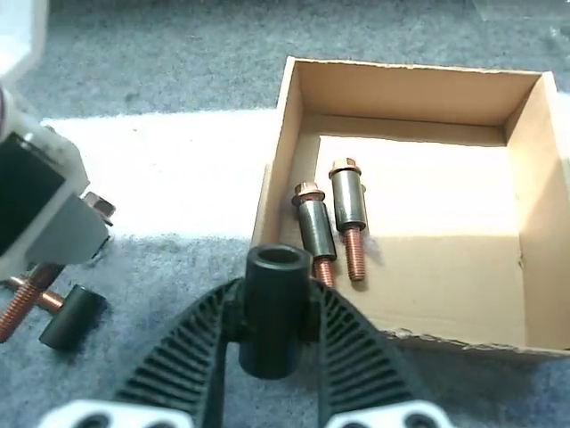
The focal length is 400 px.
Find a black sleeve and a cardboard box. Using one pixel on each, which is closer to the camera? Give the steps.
Black sleeve: at (272, 335), depth ≈ 11.3 cm
Cardboard box: at (285, 133), depth ≈ 23.1 cm
Compare the depths: 11.3 < 23.1
Closer to the camera: black sleeve
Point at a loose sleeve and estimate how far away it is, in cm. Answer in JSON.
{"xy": [72, 316], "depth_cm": 21.7}
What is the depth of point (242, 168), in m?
0.269
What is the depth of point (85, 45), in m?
0.327
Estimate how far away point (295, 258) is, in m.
0.122
